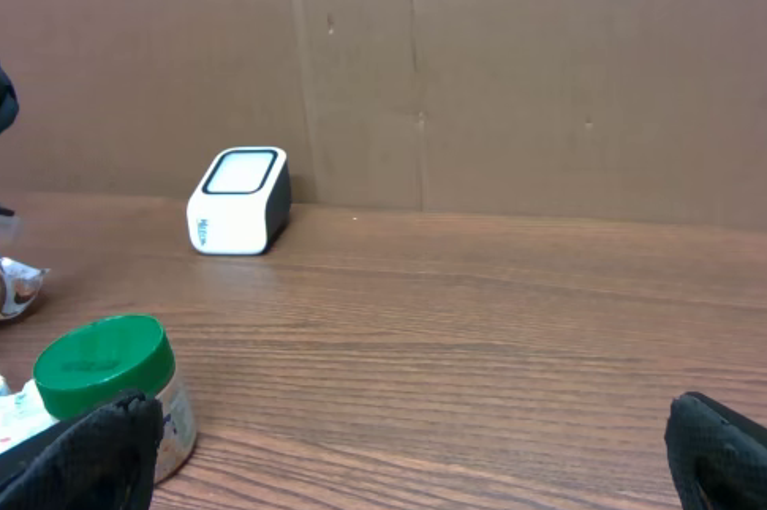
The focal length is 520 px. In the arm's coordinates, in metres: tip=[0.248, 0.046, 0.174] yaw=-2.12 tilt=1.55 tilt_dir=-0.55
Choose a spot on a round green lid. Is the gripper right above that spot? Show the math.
Round green lid: at (109, 357)
Where the gripper would land: below the image
Gap right in the image ≈ -0.176 m
Gap up in the image ≈ 0.148 m
Image right, in the arm's axes = (cos(yaw), sin(yaw)) = (cos(-2.12), sin(-2.12)) = (-0.522, -0.853)
Image up, in the arm's axes = (-sin(yaw), cos(yaw)) = (0.853, -0.522)
Move = gap right × image right + gap up × image up = -0.176 × (-0.522, -0.853) + 0.148 × (0.853, -0.522) = (0.218, 0.073) m
New position = tip + move = (0.248, 0.046) + (0.218, 0.073) = (0.466, 0.119) m
Length of the move = √(0.218² + 0.073²) = 0.230 m
Lined up (within 0.02 m)? 0.230 ≥ 0.02, so no
